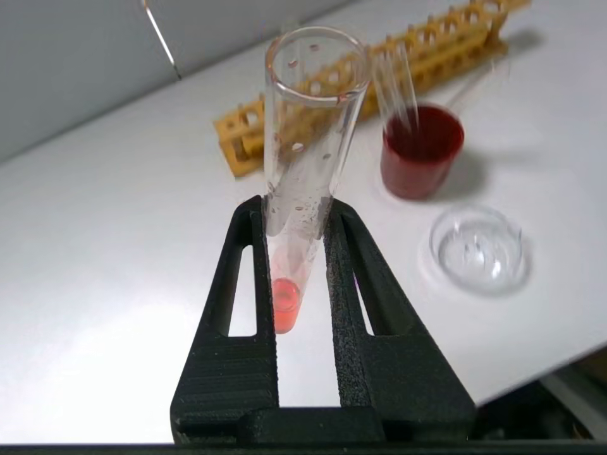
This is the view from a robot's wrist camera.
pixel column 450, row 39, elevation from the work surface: 0.083 m
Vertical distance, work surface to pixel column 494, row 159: 0.000 m
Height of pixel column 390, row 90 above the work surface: 0.146 m
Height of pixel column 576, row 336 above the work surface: 0.000 m
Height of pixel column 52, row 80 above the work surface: 0.094 m
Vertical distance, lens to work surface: 0.465 m
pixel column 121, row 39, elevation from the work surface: 0.104 m
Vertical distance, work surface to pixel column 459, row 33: 0.086 m
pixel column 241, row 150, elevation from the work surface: 0.040 m
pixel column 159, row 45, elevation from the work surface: 0.071 m
